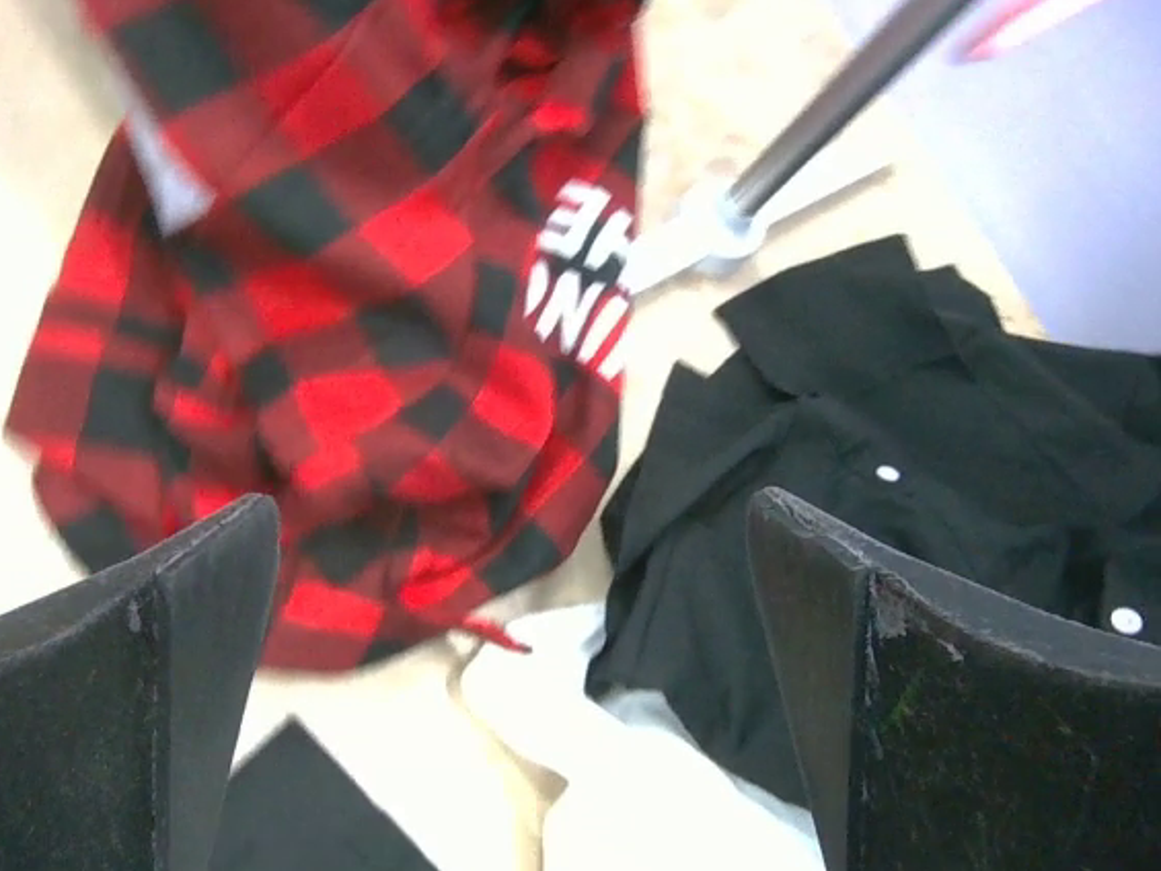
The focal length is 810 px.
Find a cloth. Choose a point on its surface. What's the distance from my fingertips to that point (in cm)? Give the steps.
Where the fingertips would meet: at (510, 503), depth ≈ 15.0 cm
Cloth: at (383, 130), depth ≈ 33.4 cm
Ahead = object depth − fingertip depth = 33.4 − 15.0 = 18.4 cm
Right of the fingertips ≈ -5.4 cm
Down from the fingertips ≈ -13.5 cm
Total distance = √(ahead² + right² + down²) = √(18.4² + (-5.4)² + (-13.5)²) = 23.5 cm
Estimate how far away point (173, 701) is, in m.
0.103
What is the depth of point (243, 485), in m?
0.348
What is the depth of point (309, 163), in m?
0.333
